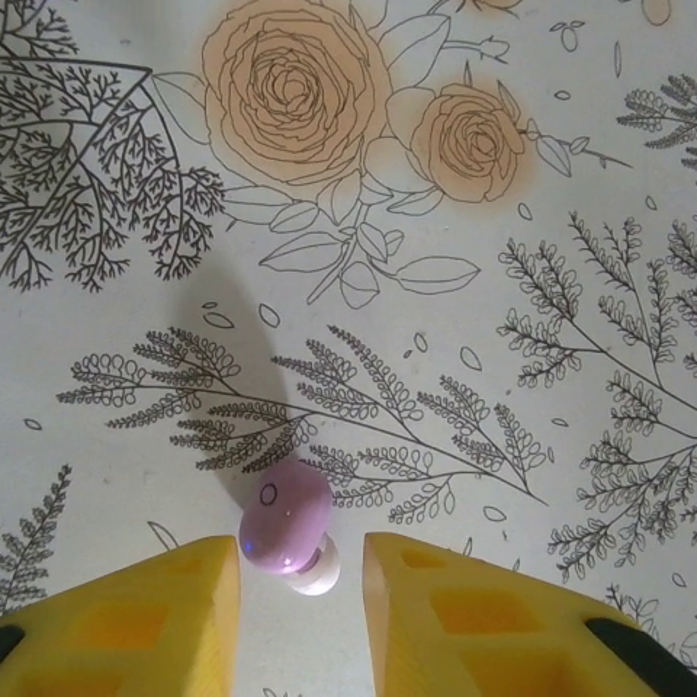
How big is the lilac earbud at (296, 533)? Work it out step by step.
True size ≈ 2.0 cm
Edge pixels: (275, 574), (325, 480)
Size in pixels = √((325 - 275)² + (574 - 480)²) = 106 px
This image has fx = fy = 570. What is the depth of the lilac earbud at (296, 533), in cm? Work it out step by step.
Distance from the camera = focal length · true size / size in pixels = 570 · 2.0 / 106 = 10.8 cm
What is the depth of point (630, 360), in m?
0.14
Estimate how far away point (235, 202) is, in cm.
11.3
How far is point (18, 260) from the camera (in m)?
0.10
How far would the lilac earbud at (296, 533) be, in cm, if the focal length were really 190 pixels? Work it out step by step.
Distance from the camera = focal length · true size / size in pixels = 190 · 2.0 / 106 = 3.6 cm
